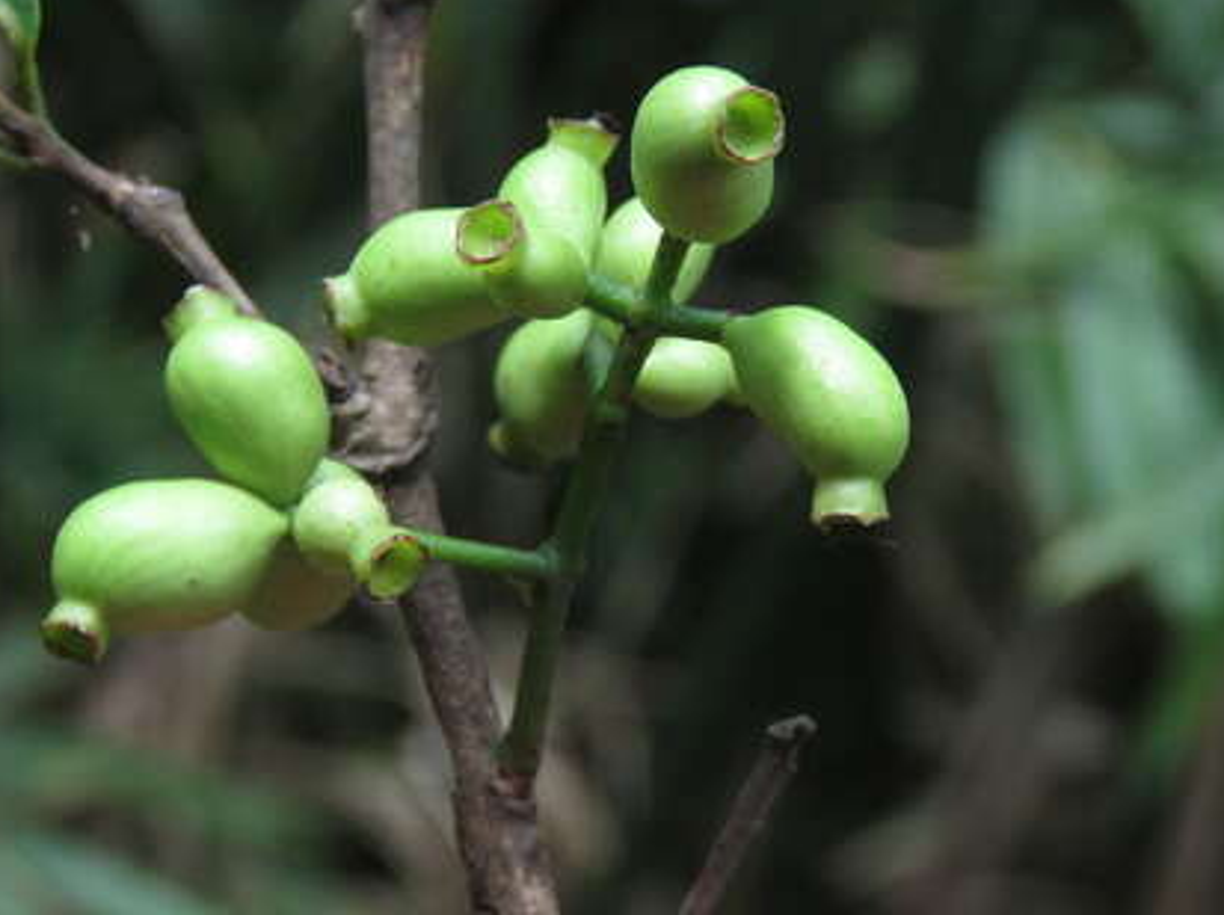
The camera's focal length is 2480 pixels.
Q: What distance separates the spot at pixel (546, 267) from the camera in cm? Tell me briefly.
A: 11.3cm or so.
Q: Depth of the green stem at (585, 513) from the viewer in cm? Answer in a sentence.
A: It's roughly 11.8cm from the lens.
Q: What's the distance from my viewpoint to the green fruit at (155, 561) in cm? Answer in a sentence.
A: The camera is 11.8cm from the green fruit at (155, 561).
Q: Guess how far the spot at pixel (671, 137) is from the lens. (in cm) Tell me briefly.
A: Looks like 11.1cm.
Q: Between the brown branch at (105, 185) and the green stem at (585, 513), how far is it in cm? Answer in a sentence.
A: It comes to 3.1cm.
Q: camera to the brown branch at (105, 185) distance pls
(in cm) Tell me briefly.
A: 12.7cm from the camera.
